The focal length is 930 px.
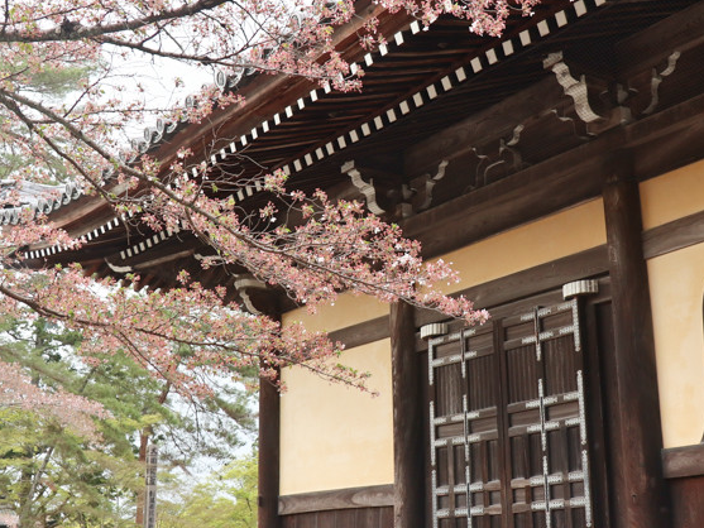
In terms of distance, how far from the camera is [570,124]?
6.61 m

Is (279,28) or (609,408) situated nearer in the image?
(279,28)

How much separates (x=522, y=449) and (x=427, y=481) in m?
1.10

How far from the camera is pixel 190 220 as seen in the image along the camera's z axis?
4859mm

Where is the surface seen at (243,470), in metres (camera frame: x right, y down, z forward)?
(-2.77, 5.30, 24.59)

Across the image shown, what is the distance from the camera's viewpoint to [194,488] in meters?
24.4

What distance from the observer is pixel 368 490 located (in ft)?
27.8

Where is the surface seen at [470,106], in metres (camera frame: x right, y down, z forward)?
(0.91, -1.21, 7.03)

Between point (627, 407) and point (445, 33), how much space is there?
2656 mm

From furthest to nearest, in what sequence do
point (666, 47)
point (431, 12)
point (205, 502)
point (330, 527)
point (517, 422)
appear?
point (205, 502) > point (330, 527) > point (517, 422) > point (666, 47) > point (431, 12)

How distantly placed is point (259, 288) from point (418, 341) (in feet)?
8.72

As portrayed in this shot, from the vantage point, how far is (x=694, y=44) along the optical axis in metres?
5.62

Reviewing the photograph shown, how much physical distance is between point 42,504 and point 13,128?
543 inches

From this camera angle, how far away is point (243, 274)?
9.98 metres

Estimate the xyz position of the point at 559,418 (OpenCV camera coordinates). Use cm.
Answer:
(148, 110, 662)

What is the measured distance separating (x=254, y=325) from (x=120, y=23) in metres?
2.01

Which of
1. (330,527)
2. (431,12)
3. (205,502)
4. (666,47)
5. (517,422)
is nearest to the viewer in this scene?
(431,12)

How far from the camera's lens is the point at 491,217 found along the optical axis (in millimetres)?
7404

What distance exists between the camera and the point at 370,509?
8481mm

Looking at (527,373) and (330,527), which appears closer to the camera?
(527,373)

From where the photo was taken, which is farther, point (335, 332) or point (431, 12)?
point (335, 332)

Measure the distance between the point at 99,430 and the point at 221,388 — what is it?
6440mm

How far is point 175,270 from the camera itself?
1098cm
